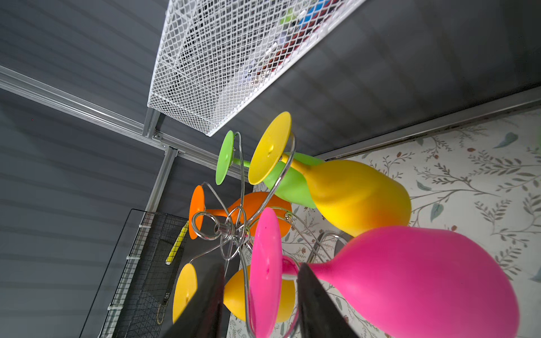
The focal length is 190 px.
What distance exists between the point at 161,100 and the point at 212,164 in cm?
54.5

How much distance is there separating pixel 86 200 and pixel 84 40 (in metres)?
0.419

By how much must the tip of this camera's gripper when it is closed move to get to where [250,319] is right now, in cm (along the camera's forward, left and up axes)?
(3.8, 0.6, -5.1)

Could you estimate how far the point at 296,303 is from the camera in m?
0.460

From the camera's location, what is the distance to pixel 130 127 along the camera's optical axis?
0.647m

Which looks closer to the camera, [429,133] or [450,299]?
[450,299]

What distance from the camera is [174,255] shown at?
54.2 cm

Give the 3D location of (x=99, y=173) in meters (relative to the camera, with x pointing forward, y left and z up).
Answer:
(0.593, 0.503, -0.025)

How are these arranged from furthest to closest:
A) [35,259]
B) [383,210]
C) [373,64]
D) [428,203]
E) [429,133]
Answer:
1. [35,259]
2. [429,133]
3. [428,203]
4. [373,64]
5. [383,210]

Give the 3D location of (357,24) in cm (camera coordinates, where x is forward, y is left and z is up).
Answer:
(26.0, -13.3, 18.0)

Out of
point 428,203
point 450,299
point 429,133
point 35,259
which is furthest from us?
point 35,259

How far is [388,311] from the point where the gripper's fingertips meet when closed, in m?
0.102

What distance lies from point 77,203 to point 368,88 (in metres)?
0.799

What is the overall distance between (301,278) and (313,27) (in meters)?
0.164

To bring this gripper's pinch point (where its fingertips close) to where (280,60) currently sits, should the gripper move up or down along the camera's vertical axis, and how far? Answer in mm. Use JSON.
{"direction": "up", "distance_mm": 140}

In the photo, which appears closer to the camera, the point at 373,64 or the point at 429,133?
the point at 373,64

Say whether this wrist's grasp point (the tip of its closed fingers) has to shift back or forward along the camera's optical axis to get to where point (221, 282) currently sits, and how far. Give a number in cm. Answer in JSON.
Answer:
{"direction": "back", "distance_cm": 1.7}

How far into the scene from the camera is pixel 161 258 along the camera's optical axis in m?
0.599

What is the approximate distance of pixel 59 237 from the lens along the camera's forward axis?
52.0 centimetres

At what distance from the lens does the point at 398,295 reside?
0.409 ft

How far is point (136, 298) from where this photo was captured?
58.2 cm

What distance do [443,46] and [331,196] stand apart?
268 mm

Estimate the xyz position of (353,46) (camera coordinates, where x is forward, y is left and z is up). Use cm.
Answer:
(28.7, -14.1, 16.8)

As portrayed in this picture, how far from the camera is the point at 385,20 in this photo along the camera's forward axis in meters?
0.249

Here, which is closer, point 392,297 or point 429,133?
point 392,297

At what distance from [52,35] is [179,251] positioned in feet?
1.762

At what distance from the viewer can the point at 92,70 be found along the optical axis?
0.447 m
